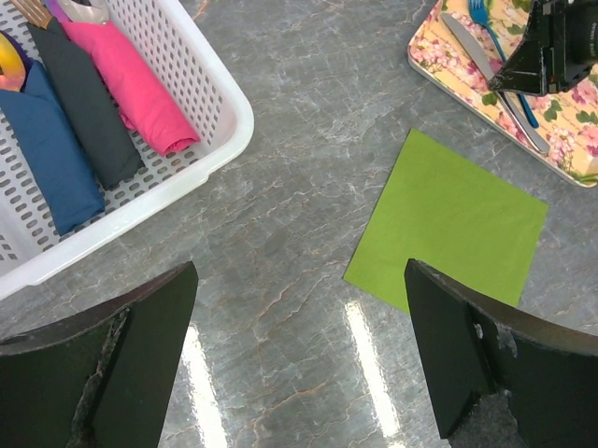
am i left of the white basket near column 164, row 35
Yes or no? no
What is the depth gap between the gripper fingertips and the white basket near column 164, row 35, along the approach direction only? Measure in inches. 10.3 in from the fingertips.
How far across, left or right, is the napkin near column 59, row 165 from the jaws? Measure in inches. 8.8 in left, more or less.
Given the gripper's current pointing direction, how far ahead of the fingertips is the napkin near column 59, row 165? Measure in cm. 17.5 cm or so.
